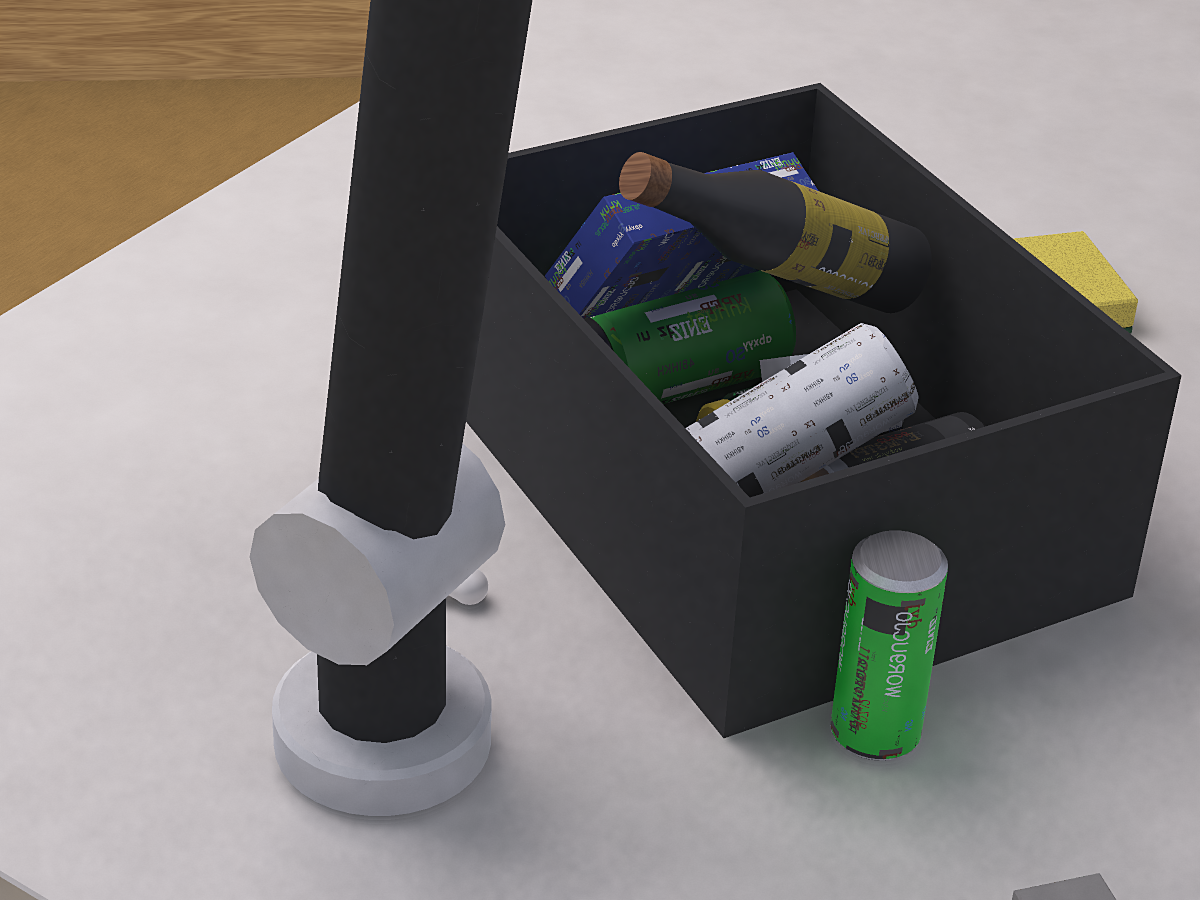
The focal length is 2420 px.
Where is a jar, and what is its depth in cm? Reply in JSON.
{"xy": [702, 335], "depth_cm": 163.5}
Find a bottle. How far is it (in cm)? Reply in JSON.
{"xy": [789, 230], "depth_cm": 151.6}
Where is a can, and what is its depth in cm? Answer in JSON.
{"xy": [888, 644], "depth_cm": 134.4}
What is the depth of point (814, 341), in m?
1.746
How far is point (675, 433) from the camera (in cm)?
136.5
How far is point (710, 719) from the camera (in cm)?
142.1
